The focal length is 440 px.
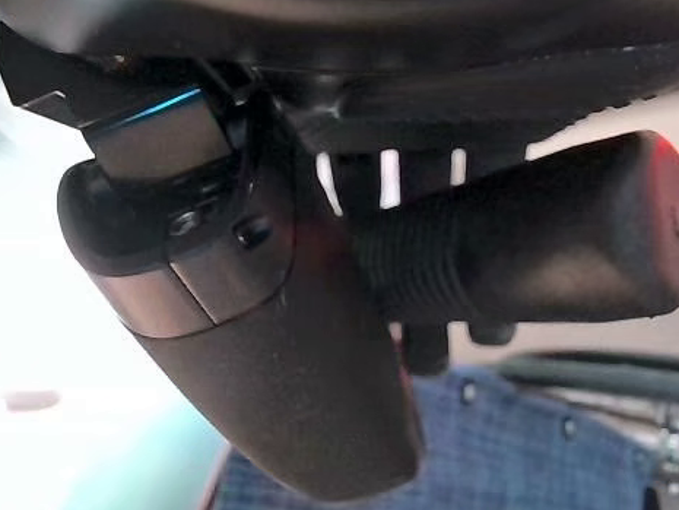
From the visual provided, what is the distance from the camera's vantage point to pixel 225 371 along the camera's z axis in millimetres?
64

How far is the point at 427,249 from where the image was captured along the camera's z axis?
0.260 ft

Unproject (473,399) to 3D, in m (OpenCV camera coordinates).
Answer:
(0.064, 0.069, 0.201)

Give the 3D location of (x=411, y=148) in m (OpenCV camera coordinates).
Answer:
(0.014, -0.021, 0.090)

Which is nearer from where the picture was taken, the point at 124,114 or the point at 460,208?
the point at 124,114

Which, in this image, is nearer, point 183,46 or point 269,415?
point 183,46

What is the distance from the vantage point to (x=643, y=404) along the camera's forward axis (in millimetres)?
250

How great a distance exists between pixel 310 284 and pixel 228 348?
1.5 centimetres

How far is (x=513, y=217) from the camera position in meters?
0.072

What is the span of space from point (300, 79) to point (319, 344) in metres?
0.037

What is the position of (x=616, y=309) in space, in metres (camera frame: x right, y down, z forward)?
(0.044, 0.009, 0.067)

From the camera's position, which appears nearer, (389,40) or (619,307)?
(389,40)

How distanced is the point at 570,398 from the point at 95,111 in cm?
25.4

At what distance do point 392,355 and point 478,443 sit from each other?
5.72 inches

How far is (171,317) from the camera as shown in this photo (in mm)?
58

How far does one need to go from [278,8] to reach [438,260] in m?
0.048

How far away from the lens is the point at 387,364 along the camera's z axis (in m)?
0.078

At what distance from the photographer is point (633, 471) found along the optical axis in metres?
0.250

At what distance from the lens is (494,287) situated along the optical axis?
73mm

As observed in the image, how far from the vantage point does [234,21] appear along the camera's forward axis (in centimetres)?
4.4

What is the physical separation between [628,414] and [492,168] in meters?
0.225
